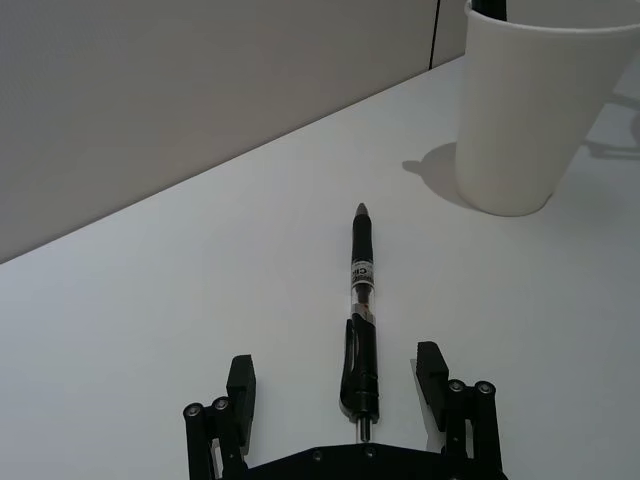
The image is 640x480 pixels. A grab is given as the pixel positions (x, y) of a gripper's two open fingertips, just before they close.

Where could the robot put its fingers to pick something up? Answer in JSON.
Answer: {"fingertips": [[312, 286], [411, 302]]}

